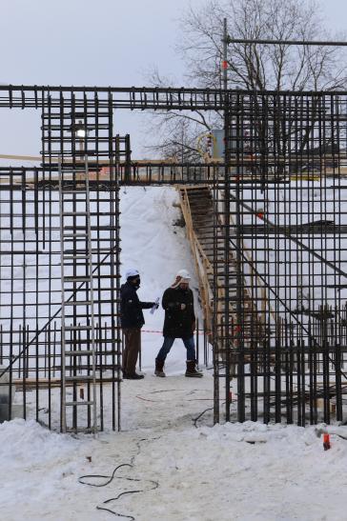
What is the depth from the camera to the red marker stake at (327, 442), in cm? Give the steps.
Opposite edges: (325, 433), (327, 450)
True span parallel to the image plane ≈ 17.4 cm
Apparent span = sqrt((327 - 325)^2 + (450 - 433)^2) = 17 px
Focal length ≈ 710 px
Distance = focal length * true span / apparent span = 710 * 17.4 / 17 = 726.7 cm
